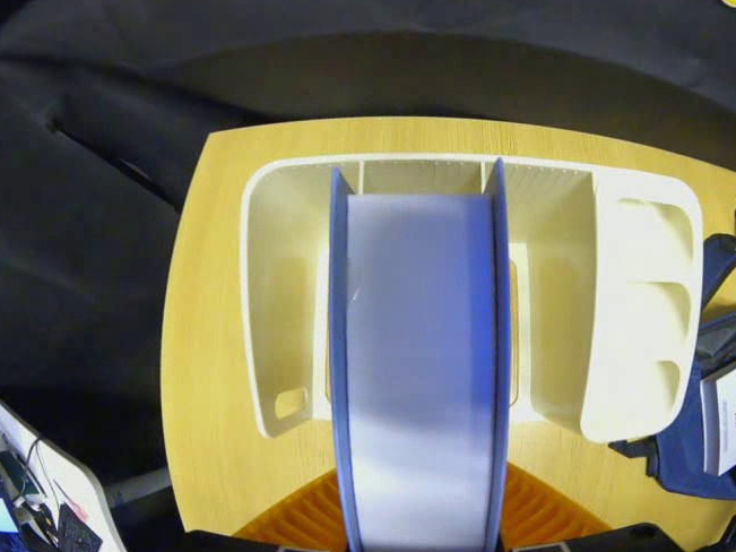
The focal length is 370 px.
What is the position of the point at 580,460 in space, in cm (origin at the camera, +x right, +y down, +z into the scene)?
(22.1, 22.3, 28.3)

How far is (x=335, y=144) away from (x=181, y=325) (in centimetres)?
30.0

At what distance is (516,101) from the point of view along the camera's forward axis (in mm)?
343

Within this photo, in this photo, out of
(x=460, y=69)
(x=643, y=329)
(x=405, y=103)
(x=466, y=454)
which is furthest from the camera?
(x=405, y=103)

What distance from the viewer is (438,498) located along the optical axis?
0.077 metres

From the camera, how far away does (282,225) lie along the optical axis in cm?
26.8

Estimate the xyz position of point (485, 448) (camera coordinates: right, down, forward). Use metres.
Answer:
(0.029, 0.050, 0.079)

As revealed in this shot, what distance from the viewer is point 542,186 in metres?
0.221

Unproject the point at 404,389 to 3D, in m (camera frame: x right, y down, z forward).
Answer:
(0.008, 0.032, 0.084)

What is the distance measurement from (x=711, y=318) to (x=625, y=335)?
0.842ft

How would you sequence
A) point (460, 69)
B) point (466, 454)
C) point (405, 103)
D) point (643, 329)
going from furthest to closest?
1. point (405, 103)
2. point (460, 69)
3. point (643, 329)
4. point (466, 454)

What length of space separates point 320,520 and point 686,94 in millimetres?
502

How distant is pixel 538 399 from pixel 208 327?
363mm

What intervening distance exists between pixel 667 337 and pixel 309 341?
12.26 inches

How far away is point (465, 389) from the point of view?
82 millimetres

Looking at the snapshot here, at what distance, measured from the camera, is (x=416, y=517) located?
77 mm

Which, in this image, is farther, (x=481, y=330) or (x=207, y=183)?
(x=207, y=183)

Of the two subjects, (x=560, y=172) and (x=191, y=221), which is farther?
(x=191, y=221)

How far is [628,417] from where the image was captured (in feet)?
0.619

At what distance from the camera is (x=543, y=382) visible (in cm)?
30.0

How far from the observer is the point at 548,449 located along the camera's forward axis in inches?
11.60

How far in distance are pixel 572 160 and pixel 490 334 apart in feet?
1.316

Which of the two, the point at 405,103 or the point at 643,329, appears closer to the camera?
the point at 643,329
